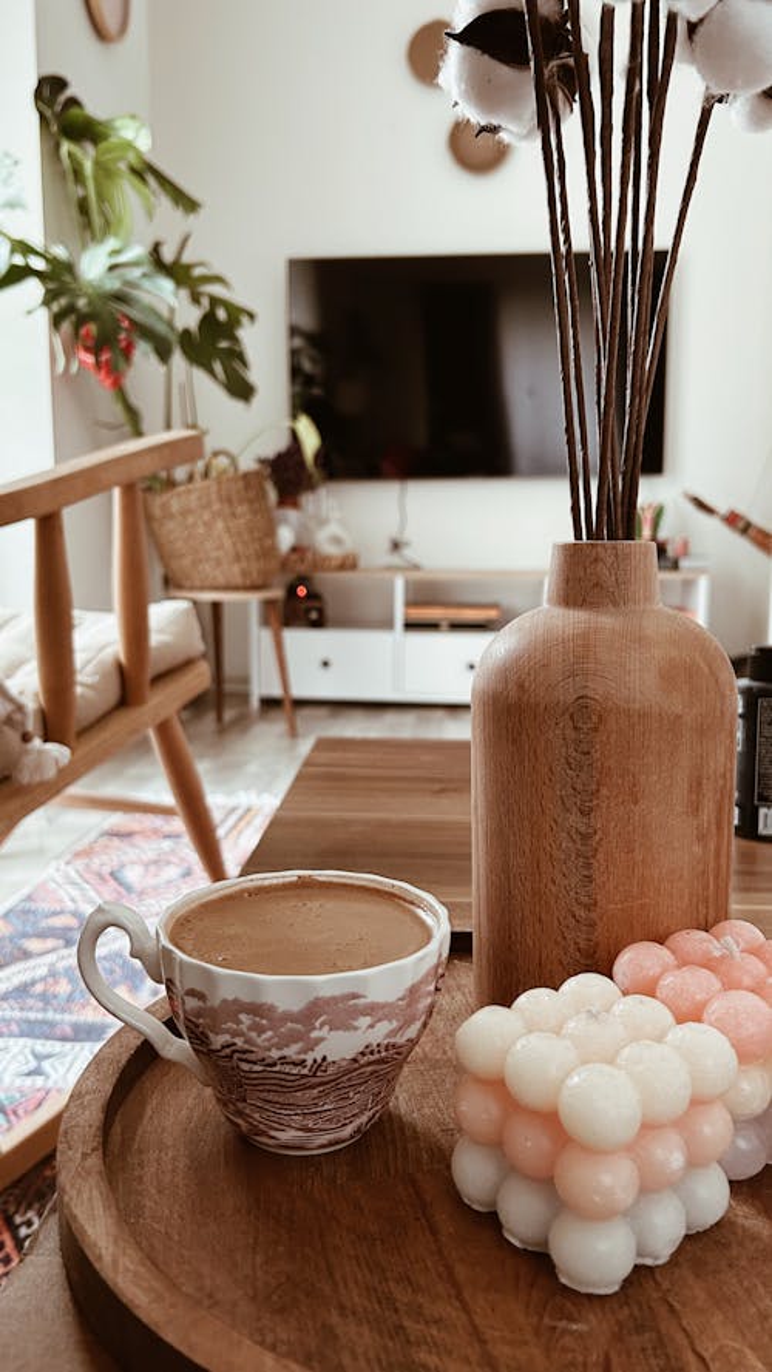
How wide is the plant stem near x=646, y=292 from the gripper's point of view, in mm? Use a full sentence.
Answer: The plant stem near x=646, y=292 measures 6 millimeters across.
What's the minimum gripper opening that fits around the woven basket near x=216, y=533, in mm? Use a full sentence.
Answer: The width across the woven basket near x=216, y=533 works out to 298 millimeters.
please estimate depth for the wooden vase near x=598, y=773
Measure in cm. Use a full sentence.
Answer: The distance from the camera to the wooden vase near x=598, y=773 is 80.0 centimeters.
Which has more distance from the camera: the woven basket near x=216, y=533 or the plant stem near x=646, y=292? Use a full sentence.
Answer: Looking at the plant stem near x=646, y=292 and the woven basket near x=216, y=533, the one further back is the woven basket.
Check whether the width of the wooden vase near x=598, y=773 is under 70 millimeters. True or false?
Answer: False
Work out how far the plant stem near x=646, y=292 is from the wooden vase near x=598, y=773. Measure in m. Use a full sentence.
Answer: The vector from the plant stem near x=646, y=292 to the wooden vase near x=598, y=773 has a length of 0.215 meters.
